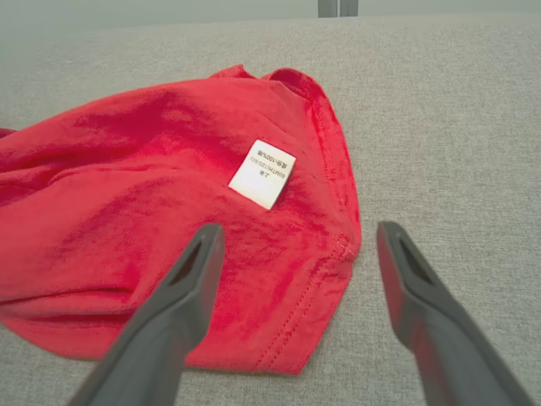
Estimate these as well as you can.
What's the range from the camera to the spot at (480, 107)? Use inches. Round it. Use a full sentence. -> From the lens, the spot at (480, 107) is about 11 inches away.
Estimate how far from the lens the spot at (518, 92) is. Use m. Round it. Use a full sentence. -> In this image, the depth of the spot at (518, 92) is roughly 0.28 metres.
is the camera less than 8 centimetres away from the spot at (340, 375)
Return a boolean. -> False
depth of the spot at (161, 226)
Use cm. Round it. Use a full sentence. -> The range from the camera to the spot at (161, 226) is 20 centimetres.
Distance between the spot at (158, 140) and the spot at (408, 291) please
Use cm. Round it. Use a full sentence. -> Between the spot at (158, 140) and the spot at (408, 291), the distance is 20 centimetres.
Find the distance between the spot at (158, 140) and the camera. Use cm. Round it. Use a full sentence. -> In this image, the depth of the spot at (158, 140) is roughly 24 centimetres.
